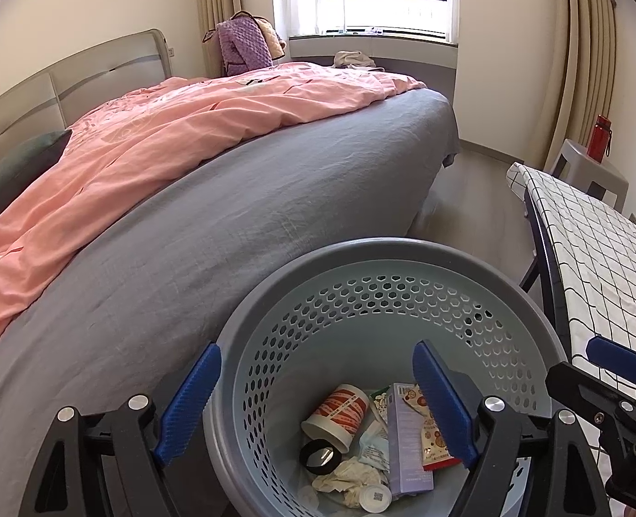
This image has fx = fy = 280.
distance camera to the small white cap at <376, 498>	24 cm.
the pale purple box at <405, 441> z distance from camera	27 cm.
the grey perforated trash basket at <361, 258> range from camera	25 cm.
